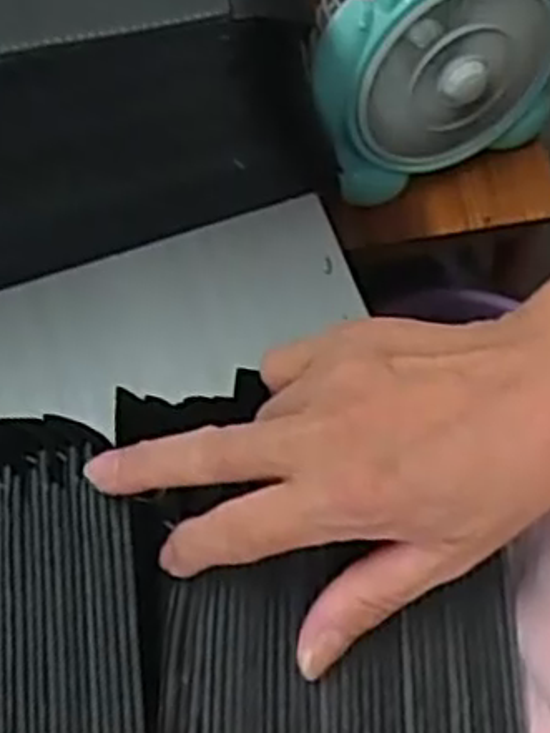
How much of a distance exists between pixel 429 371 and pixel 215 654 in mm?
124

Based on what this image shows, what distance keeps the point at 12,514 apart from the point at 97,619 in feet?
0.163

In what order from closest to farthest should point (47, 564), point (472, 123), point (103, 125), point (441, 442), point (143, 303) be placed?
point (441, 442) < point (47, 564) < point (103, 125) < point (143, 303) < point (472, 123)

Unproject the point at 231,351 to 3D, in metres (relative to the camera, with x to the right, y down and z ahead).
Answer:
(-0.024, -0.009, 0.596)

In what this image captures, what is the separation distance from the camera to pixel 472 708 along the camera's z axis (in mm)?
365

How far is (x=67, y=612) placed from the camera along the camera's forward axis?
38.5 cm

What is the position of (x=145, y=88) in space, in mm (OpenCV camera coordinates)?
(-64, -136, 522)

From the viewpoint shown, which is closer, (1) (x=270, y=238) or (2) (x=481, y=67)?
(1) (x=270, y=238)

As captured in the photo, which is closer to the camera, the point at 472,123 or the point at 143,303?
the point at 143,303

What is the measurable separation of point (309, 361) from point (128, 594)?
105 mm

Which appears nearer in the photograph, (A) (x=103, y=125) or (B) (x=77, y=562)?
(B) (x=77, y=562)

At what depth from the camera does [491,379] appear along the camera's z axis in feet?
1.124

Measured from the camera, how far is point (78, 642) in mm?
382

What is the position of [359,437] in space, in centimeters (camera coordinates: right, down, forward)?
(2.6, 2.2, 34.4)

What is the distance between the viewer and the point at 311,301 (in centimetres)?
60.6

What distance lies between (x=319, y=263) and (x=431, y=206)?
37.9cm

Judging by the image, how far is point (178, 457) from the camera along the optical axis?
0.373 m

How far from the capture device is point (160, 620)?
386mm

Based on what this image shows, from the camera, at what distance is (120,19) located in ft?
1.559

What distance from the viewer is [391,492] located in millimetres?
341

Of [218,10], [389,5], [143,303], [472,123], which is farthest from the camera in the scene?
[472,123]

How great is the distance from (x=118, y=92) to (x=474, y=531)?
288mm

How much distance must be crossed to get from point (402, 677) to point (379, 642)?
13 mm
